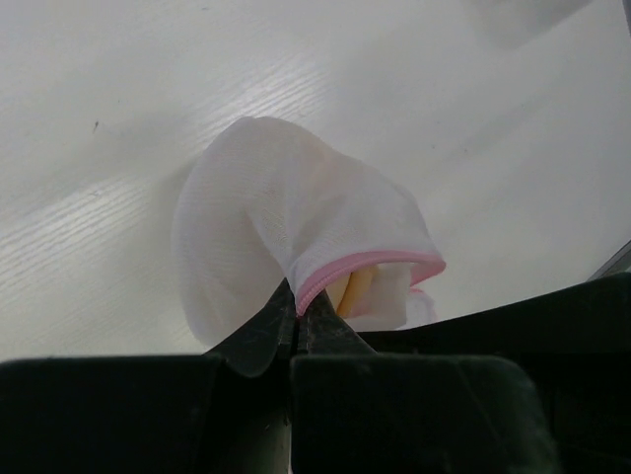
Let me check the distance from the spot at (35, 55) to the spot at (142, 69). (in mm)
Straight line: 65 mm.
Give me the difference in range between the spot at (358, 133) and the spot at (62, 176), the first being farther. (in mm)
Around 81 mm, I think.
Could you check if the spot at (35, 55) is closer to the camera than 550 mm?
yes
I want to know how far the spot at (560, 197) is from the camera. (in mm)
Maybe 456 mm.
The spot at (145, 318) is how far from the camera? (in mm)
Close to 299 mm.
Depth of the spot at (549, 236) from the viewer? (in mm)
458 mm from the camera.
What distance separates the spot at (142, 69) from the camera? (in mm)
About 276 mm from the camera.
